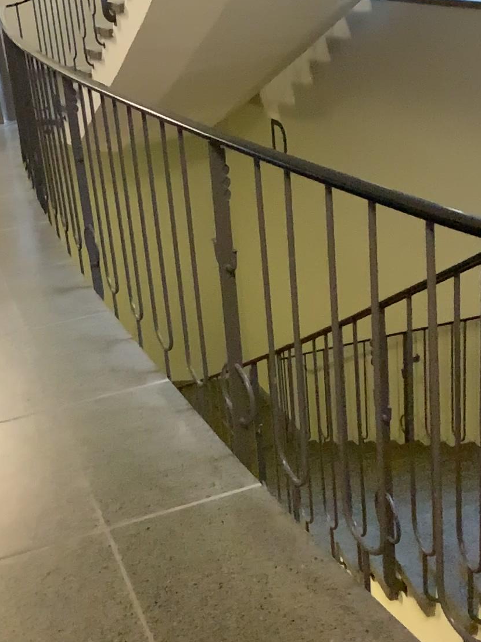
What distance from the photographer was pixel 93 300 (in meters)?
3.66

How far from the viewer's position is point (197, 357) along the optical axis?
2760mm

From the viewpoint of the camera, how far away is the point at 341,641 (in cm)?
194

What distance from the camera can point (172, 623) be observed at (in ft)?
6.63

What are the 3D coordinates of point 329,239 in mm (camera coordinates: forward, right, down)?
(1982, 188, -173)

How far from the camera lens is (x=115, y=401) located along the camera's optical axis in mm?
2928

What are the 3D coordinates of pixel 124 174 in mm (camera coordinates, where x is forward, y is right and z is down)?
(3008, -384, -482)

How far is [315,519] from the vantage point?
3.66 metres

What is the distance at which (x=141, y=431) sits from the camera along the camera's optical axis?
2.75m

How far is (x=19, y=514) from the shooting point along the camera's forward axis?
2.41 m

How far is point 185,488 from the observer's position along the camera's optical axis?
2.48 meters
